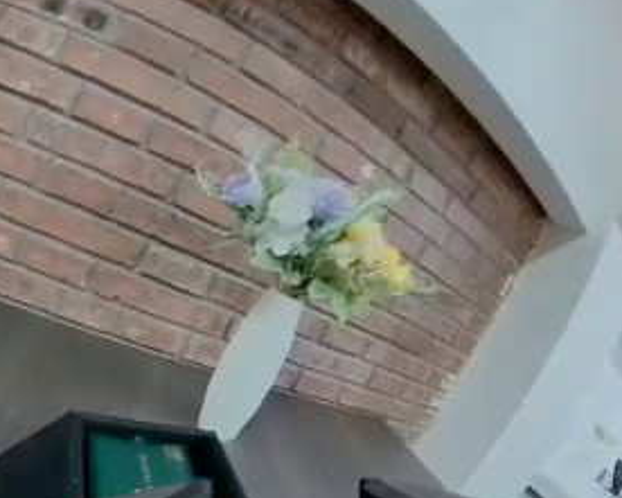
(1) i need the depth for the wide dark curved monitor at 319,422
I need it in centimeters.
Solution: I don't see any wide dark curved monitor in this image.
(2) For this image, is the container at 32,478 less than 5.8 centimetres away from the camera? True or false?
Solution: False.
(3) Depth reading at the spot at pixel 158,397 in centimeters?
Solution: 40.6 centimetres.
